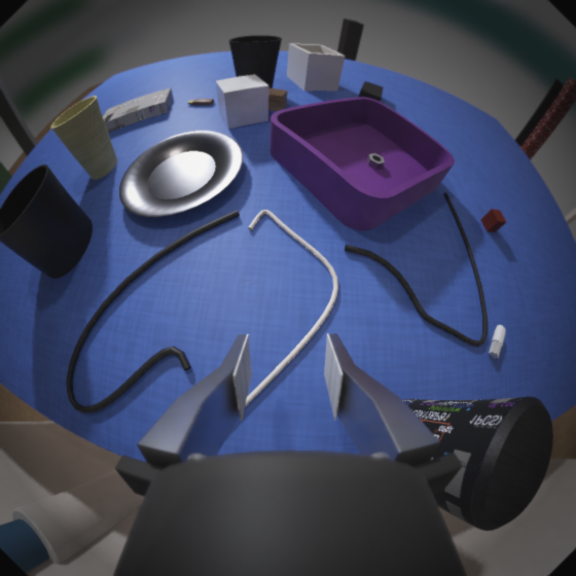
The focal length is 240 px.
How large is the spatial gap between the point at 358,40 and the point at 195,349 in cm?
187.5

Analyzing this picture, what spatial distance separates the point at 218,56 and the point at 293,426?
0.91 meters

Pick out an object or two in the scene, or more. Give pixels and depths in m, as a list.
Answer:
- nut (374, 164): 0.260 m
- tray (350, 150): 0.277 m
- plug (497, 342): 0.183 m
- plate (180, 173): 0.243 m
- can (482, 452): 0.055 m

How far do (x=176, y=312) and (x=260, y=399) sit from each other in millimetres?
99

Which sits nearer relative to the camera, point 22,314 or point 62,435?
point 22,314

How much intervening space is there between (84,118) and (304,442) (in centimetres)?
40.3

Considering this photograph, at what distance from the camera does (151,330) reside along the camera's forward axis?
179mm

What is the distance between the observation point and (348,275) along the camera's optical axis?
0.687 feet

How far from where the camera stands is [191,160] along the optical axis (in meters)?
0.25

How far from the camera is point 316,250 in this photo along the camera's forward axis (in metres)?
0.21

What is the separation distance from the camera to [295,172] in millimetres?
244

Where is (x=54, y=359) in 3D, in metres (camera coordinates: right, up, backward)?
(-0.239, -0.073, -0.155)

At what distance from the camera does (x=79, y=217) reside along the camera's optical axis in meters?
0.19

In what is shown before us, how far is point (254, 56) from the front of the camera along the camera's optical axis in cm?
25.0

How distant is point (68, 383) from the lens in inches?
5.69

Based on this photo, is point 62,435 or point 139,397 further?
point 62,435

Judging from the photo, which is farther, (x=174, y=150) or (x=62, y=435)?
(x=62, y=435)

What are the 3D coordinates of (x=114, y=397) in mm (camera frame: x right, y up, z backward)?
(-143, -90, -148)
